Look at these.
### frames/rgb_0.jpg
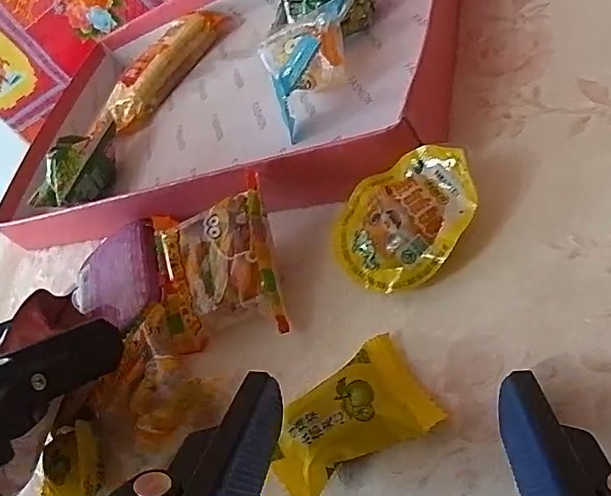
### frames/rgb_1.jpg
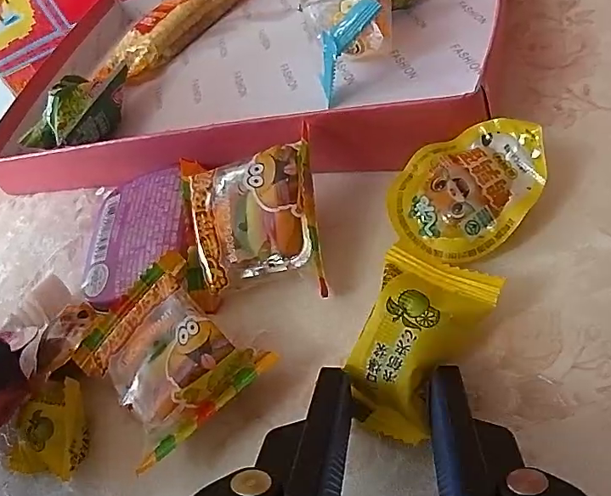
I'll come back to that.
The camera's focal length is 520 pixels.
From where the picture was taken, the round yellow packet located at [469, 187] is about 0.14 m away.
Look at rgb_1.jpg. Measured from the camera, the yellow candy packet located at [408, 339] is 0.11 m away.
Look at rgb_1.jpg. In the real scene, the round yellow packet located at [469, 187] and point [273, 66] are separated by 0.14 m, point to point.
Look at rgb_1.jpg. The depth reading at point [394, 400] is 0.12 m.
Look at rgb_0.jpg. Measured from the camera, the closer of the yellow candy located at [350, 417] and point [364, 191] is the yellow candy located at [350, 417].
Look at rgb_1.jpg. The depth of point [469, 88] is 0.18 m.
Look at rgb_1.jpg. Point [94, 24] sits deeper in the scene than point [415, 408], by 0.22 m.
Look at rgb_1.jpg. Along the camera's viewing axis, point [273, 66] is 0.24 m out.
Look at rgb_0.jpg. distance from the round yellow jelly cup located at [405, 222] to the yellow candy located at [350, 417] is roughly 0.06 m
